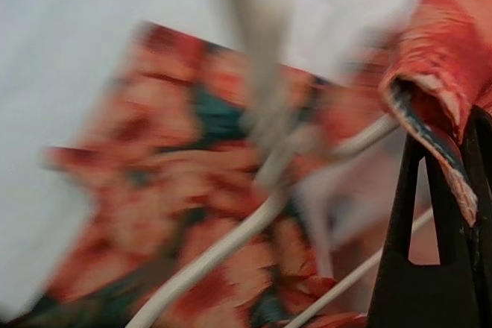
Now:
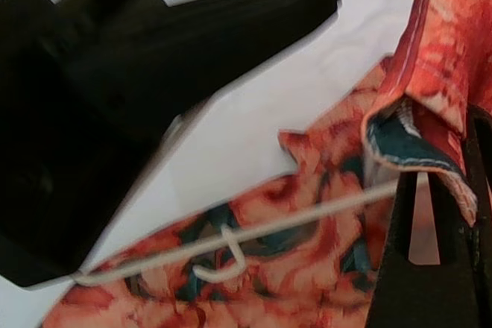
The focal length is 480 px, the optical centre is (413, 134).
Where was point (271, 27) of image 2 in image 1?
moved
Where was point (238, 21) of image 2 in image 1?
moved
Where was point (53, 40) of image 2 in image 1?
out of view
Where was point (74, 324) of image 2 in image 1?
out of view
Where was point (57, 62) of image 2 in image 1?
out of view
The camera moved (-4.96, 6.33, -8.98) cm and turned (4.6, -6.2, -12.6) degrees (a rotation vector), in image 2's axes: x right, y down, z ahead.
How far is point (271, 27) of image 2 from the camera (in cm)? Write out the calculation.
Same point in image 1: it moved, so can't triangulate
Depth by eye ≈ 13.5 cm
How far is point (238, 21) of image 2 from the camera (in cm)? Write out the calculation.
Same point in image 1: it moved, so can't triangulate
Depth by eye ≈ 13.4 cm
